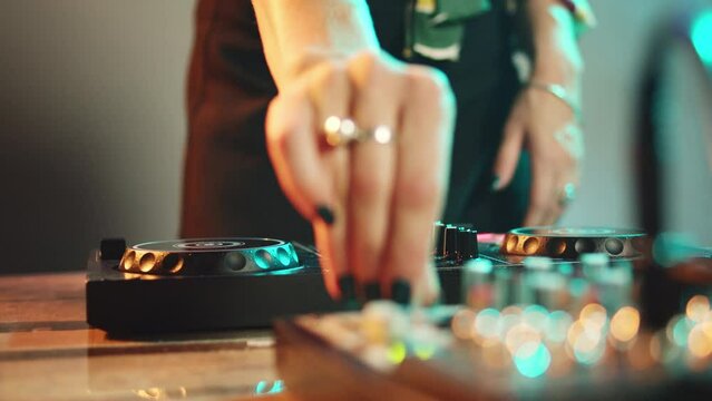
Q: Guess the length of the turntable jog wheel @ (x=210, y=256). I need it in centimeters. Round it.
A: 12
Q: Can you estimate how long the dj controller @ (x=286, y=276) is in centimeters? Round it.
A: 39
